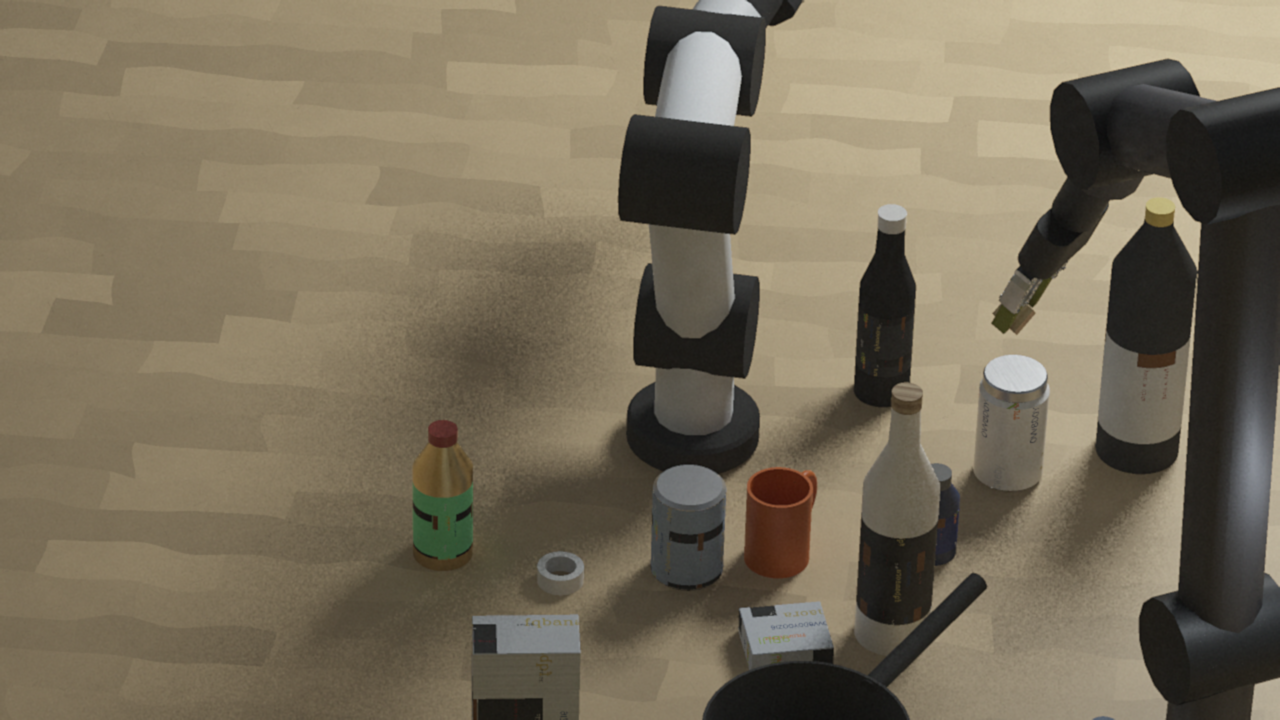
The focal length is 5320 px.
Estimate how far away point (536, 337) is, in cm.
573.1
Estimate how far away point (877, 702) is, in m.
5.105
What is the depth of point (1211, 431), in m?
4.878
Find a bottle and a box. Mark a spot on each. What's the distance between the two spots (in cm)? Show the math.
Bottle: pixel (442, 501), depth ≈ 534.9 cm
Box: pixel (785, 634), depth ≈ 528.7 cm
Gap in the image plane ≈ 36.7 cm
Depth gap = 534.9 - 528.7 = 6.2 cm
Distance = √(gap in the image plane² + depth gap²) = √(36.7² + 6.2²) = 37.2 cm
